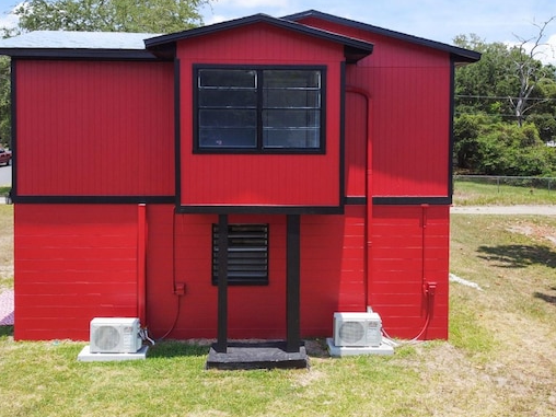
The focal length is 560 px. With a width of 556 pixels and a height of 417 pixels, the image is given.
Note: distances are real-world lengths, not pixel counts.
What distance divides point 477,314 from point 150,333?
5.68 meters

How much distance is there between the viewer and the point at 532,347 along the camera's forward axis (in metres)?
8.30

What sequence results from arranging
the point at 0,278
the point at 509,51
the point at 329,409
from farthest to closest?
the point at 509,51 → the point at 0,278 → the point at 329,409

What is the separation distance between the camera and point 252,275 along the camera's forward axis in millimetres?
8312

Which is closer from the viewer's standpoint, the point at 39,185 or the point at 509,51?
the point at 39,185

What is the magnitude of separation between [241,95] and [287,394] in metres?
3.76

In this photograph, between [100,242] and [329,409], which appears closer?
[329,409]

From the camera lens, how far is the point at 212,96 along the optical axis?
23.9ft

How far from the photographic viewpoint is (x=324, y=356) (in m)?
7.64

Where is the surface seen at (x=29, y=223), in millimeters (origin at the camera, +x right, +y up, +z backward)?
(-3600, -221, -8025)

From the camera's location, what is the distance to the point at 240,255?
828 centimetres

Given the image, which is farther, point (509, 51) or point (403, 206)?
point (509, 51)

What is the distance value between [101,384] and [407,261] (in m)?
4.56

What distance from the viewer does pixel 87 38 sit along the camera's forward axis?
28.0ft

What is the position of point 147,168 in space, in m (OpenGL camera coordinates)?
(-1.90, 0.59, -8.08)

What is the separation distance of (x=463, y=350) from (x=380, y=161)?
2962 millimetres

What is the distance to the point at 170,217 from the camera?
8.15 m

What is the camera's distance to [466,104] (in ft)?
171

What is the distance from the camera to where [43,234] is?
26.4 ft

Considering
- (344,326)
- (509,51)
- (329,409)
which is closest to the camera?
(329,409)

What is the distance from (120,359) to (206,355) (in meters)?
1.13

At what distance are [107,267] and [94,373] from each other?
1.68 m

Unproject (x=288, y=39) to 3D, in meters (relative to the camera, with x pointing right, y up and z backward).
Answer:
(0.13, 2.20, -7.29)
